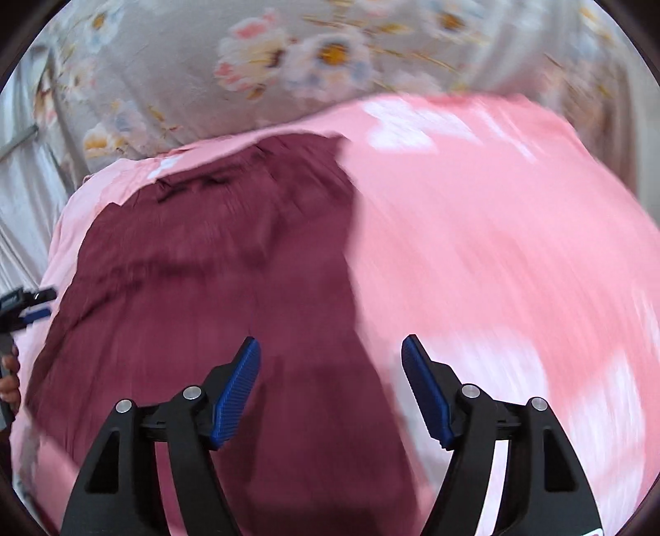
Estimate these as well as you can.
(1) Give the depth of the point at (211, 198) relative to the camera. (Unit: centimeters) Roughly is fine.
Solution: 34cm
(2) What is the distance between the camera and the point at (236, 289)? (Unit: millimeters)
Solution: 202mm
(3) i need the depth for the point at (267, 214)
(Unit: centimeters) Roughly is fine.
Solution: 27cm
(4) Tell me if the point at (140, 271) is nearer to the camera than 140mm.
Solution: no
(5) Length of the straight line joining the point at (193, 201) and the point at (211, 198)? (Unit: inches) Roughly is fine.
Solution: 2in
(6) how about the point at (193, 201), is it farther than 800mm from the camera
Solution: no
